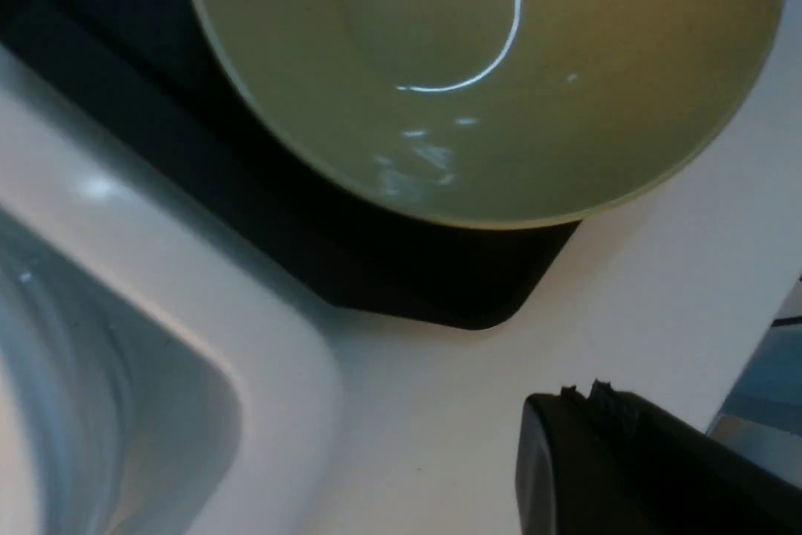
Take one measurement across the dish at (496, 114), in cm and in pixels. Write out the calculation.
True size ~ 16.9 cm
Opposite edges: (257, 114), (731, 114)
Size in pixels = 731 - 257 = 474 px
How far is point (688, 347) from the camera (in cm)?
32.4
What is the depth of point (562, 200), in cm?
24.1
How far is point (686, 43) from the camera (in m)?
0.264
